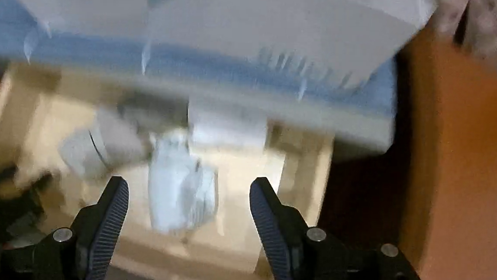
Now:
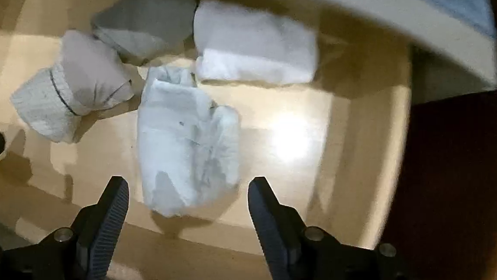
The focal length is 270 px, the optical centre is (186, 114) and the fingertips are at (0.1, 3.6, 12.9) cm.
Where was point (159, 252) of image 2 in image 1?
[161, 257]
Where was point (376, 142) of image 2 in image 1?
[307, 187]
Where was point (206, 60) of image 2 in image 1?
[195, 130]
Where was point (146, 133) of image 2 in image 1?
[155, 180]
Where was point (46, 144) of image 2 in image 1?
[79, 183]
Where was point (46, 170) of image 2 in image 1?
[76, 201]
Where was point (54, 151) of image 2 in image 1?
[85, 188]
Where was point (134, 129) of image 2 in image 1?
[145, 177]
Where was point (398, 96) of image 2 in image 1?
[323, 157]
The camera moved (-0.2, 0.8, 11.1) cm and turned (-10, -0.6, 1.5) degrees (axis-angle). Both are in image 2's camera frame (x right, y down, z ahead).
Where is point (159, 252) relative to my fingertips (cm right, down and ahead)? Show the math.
Match in image 1: (161, 257)
Lens distortion: too large to triangulate
Depth by eye ≈ 17.8 cm
Right of the camera ≈ -2.0 cm
Down from the camera ≈ 10.1 cm
Offset = (right, down, depth) - fingertips = (-2.0, 10.1, 17.8) - (0.1, 3.6, 12.9) = (-2.1, 6.5, 4.9) cm
Is that point where the fingertips would close? no
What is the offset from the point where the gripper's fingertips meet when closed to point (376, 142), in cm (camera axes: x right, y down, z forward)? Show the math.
Match in image 1: (307, 187)
Lens distortion: too large to triangulate
Depth by eye ≈ 15.7 cm
Right of the camera ≈ 13.6 cm
Down from the camera ≈ 2.0 cm
Offset = (right, down, depth) - fingertips = (13.6, 2.0, 15.7) - (0.1, 3.6, 12.9) = (13.5, -1.6, 2.8) cm
Is that point where the fingertips would close? no
